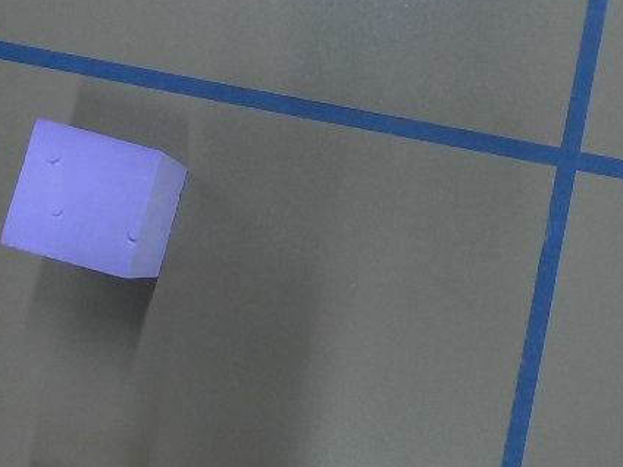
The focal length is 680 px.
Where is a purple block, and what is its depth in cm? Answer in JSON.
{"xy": [93, 204], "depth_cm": 30.8}
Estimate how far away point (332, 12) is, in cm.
37.2
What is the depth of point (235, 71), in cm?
37.2
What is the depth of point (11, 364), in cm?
36.6
